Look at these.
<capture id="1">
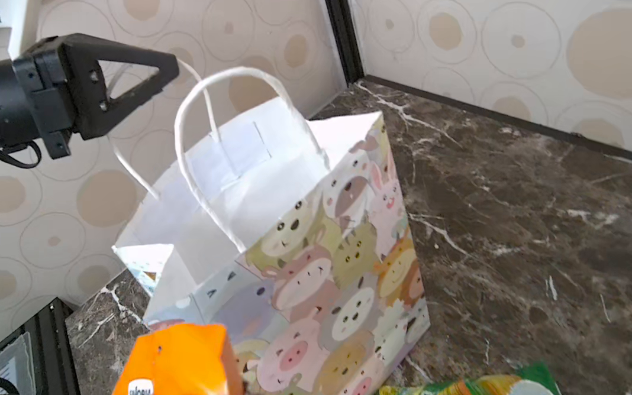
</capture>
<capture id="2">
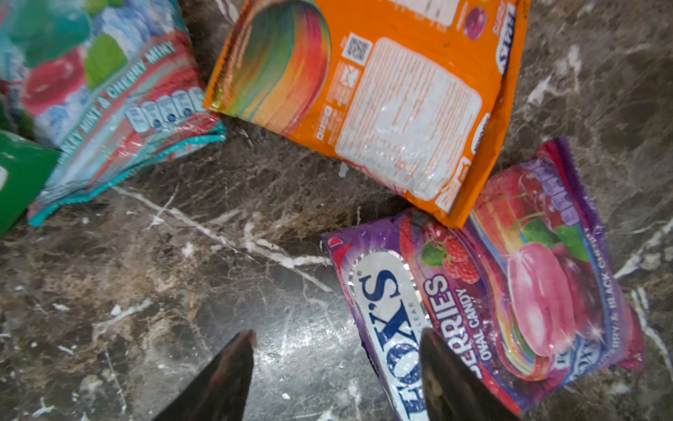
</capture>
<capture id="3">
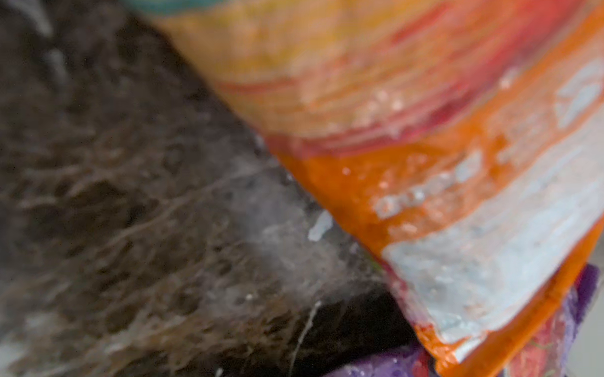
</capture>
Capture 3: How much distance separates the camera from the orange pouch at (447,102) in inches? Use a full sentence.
The photo places the orange pouch at (447,102) at a depth of 1.8 inches.
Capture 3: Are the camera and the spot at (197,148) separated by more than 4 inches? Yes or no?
no
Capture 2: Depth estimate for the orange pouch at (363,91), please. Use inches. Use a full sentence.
The orange pouch at (363,91) lies at roughly 4.5 inches from the camera.
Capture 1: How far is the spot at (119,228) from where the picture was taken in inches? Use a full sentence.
The camera depth at the spot at (119,228) is 27.0 inches.
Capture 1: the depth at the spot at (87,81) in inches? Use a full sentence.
The spot at (87,81) lies at roughly 10.2 inches from the camera.
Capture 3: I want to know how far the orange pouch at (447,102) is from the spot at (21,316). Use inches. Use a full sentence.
The 3D distance between the orange pouch at (447,102) and the spot at (21,316) comes to 3.1 inches.
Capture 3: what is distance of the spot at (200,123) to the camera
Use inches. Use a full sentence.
Seen from the camera, the spot at (200,123) lies at a depth of 2.4 inches.
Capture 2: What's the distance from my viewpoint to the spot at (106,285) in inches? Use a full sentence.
The camera is separated from the spot at (106,285) by 6.1 inches.
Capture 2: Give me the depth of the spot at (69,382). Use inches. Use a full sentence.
The spot at (69,382) appears at a camera distance of 6.2 inches.
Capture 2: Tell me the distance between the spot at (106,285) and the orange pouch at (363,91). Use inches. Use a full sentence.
The 3D distance between the spot at (106,285) and the orange pouch at (363,91) comes to 7.7 inches.
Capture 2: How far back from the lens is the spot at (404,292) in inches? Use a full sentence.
By my estimate, the spot at (404,292) is 4.9 inches from the camera.
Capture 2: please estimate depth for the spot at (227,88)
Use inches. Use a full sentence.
Measured from the camera, the spot at (227,88) is 4.7 inches away.
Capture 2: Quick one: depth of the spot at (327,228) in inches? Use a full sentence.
Seen from the camera, the spot at (327,228) lies at a depth of 6.1 inches.
